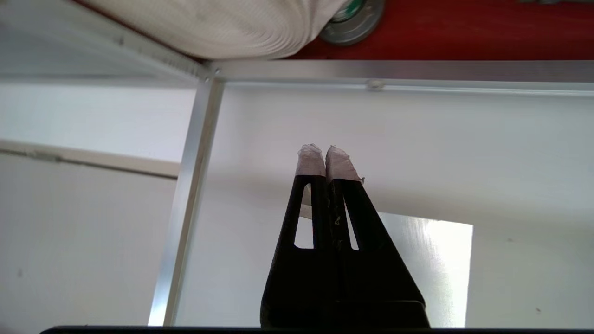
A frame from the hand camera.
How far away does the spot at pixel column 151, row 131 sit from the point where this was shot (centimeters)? 60.6
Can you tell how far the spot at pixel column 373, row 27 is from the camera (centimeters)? 43.1
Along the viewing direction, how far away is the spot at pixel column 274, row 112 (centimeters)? 44.0
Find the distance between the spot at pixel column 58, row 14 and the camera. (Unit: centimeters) 26.7
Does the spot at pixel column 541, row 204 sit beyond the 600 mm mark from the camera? nope
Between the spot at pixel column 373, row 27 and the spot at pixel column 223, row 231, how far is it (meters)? 0.370
